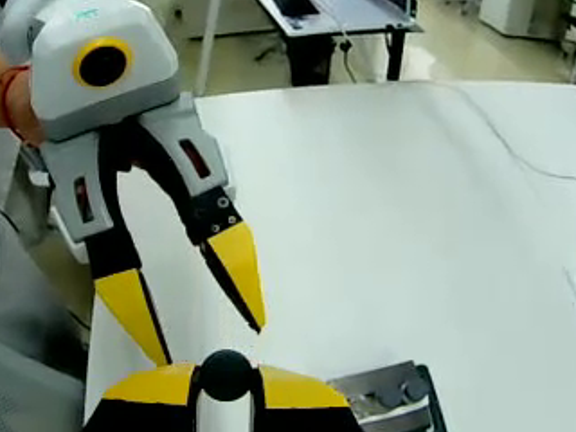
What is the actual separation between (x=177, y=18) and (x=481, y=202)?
314.5 cm

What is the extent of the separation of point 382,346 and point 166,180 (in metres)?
0.269

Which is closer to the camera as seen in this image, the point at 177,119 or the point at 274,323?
the point at 177,119

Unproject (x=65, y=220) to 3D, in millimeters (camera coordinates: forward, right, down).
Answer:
(158, -103, 4)

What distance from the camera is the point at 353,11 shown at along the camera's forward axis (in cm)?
67.3

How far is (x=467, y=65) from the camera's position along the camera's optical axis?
8.099 feet

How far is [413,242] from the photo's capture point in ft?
1.445

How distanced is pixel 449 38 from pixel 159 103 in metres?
3.319

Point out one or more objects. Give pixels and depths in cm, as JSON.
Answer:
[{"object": "stopper", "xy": [225, 375], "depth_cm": 12.0}]

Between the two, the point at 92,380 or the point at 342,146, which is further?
the point at 342,146

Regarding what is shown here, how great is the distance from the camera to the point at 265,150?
538 millimetres

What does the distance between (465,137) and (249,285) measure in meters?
0.542

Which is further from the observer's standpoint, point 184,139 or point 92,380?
point 92,380

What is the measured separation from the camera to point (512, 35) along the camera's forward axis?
301.1 cm

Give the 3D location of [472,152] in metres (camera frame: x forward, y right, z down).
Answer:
(0.560, 0.301, -0.094)

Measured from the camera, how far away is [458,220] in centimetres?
46.5

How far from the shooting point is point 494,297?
1.280ft

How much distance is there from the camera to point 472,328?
1.203ft
